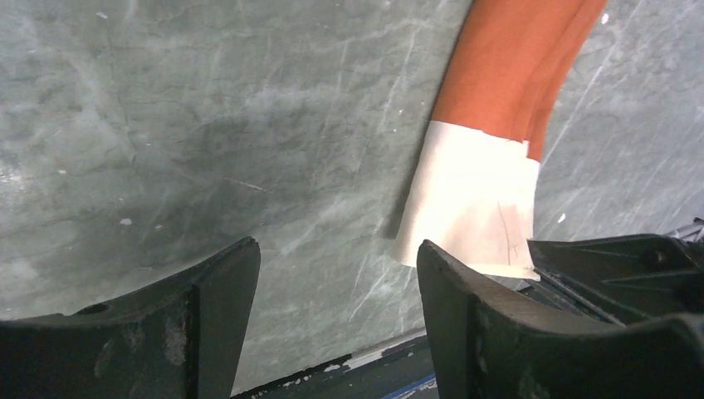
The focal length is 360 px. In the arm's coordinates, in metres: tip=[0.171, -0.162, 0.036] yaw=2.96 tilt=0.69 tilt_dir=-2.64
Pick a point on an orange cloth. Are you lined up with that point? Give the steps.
Orange cloth: at (521, 39)
Where the gripper would land if lowered vertically: (305, 214)
Error right in the image ≈ 0.108 m
Error up in the image ≈ 0.076 m
Image right, in the arm's axes = (cos(yaw), sin(yaw)) = (cos(2.96), sin(2.96)) = (-0.984, 0.181)
Image up, in the arm's axes = (-sin(yaw), cos(yaw)) = (-0.181, -0.984)
Move = error right × image right + error up × image up = 0.108 × (-0.984, 0.181) + 0.076 × (-0.181, -0.984) = (-0.120, -0.055) m
New position = tip + move = (0.171, -0.162) + (-0.120, -0.055) = (0.051, -0.217) m
Distance to move = √((-0.120)² + (-0.055)²) = 0.132 m
Lined up (within 0.02 m)? 0.132 ≥ 0.02, so no
